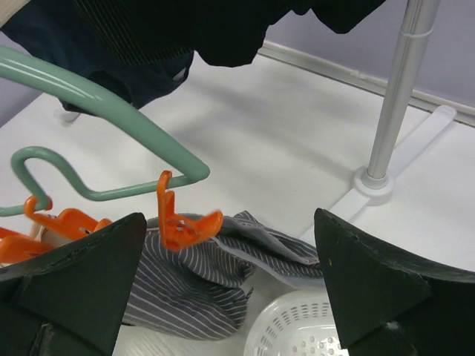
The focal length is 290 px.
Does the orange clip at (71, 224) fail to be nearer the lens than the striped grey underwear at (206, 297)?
No.

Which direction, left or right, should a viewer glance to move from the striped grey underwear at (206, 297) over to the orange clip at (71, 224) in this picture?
Left.

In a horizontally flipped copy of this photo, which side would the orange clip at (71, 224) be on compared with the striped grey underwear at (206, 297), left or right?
Right.

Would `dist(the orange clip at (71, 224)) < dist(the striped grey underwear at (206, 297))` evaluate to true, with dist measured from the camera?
Yes.

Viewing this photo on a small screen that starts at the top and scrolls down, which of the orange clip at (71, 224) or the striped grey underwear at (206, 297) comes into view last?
The striped grey underwear.

